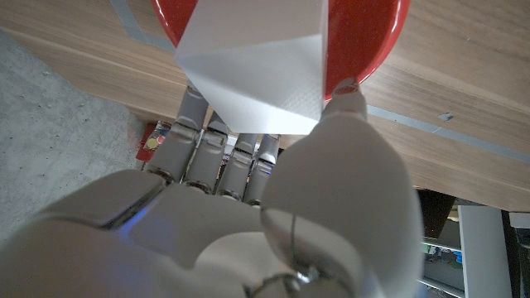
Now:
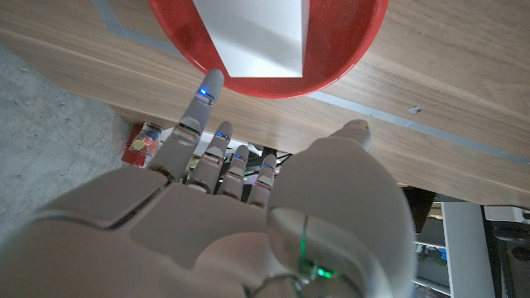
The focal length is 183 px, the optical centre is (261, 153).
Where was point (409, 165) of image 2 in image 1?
[431, 170]
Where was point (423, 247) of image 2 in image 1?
[437, 249]
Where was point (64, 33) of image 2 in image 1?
[85, 39]
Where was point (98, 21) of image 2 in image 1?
[119, 27]
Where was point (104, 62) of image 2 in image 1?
[123, 66]
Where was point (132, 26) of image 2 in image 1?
[153, 32]
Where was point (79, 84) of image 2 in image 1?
[97, 87]
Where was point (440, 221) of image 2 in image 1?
[457, 223]
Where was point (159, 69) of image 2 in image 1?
[177, 73]
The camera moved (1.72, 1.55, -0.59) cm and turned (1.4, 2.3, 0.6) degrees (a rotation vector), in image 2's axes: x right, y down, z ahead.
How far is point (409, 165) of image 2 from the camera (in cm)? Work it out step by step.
Same point in image 1: (431, 170)
Lens distortion: small
With the camera's turn undone = (431, 170) rotated by (-1.4, -2.3, -0.6) degrees = (418, 172)
Shift in x = 418 - 409 = 9 px, too small to triangulate
Depth by eye: about 45.1 cm
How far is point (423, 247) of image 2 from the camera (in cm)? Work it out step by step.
Same point in image 1: (437, 249)
Lens distortion: small, but non-square pixels can throw off triangulation
Depth by eye: about 173.2 cm
